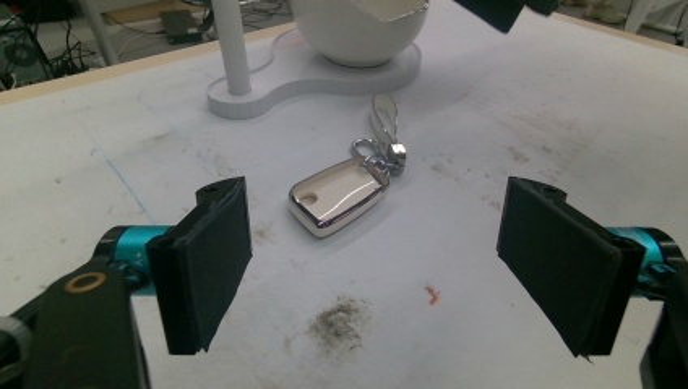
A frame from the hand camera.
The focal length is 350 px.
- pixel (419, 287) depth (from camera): 20.0 centimeters
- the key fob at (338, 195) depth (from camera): 23.3 centimeters
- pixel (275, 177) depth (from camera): 26.0 centimeters
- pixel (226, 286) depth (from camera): 8.7 centimeters
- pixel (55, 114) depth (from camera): 30.4 centimeters
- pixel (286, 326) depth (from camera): 18.0 centimeters
